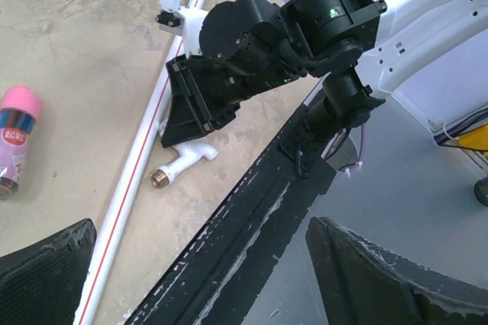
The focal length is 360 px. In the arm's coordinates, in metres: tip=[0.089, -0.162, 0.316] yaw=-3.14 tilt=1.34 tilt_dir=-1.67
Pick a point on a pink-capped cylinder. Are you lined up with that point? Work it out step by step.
Pink-capped cylinder: at (2, 159)
Spot straight below the gripper: (105, 304)
Offset right in the picture ≈ -0.131 m
Offset up in the picture ≈ 0.129 m
Picture right, in the arm's axes = (cos(yaw), sin(yaw)) = (cos(-3.14), sin(-3.14)) = (-1.000, -0.002)
Picture up, in the arm's axes = (-sin(yaw), cos(yaw)) = (0.002, -1.000)
Move = offset right · picture right + offset up · picture up = -0.131 · (-1.000, -0.002) + 0.129 · (0.002, -1.000) = (0.131, -0.129) m
Target = tip + move = (0.089, -0.162) + (0.131, -0.129) = (0.220, -0.291) m
Distance to move = √(0.131² + (-0.129)²) = 0.184 m
Lined up (within 0.02 m)? 0.184 ≥ 0.02, so no
